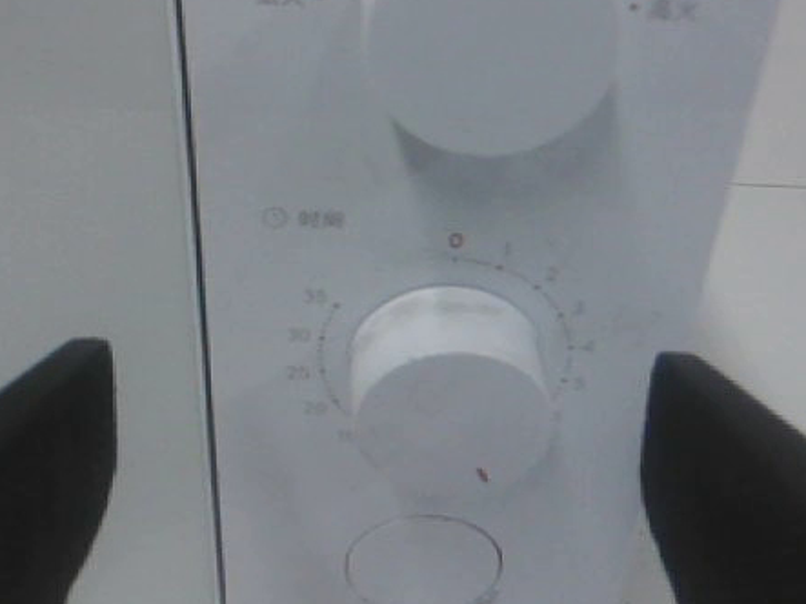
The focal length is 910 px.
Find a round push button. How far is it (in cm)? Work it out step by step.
Pixel: (424, 563)
Edges: (346, 555), (499, 574)
Size in the image = sqrt((499 - 346)**2 + (574 - 555)**2) = 154 px
Physical size ~ 3.6 cm
Distance from the camera = focal length * physical size / size in the image = 910 * 3.6 / 154 = 21.3 cm
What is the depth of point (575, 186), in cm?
15.6
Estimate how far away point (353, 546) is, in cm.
20.4
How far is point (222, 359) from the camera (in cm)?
17.4
